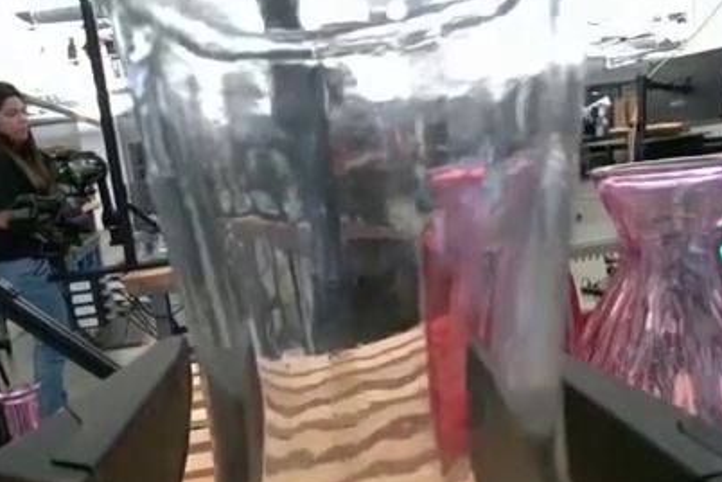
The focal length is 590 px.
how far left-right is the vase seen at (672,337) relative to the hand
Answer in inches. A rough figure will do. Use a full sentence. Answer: To line the gripper up with the vase seen at (672,337), it needs to move 3 in right.
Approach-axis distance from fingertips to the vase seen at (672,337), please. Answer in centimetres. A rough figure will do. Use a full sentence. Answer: In the pointing direction, the distance still to close between the jaws and the vase seen at (672,337) is 4 cm.
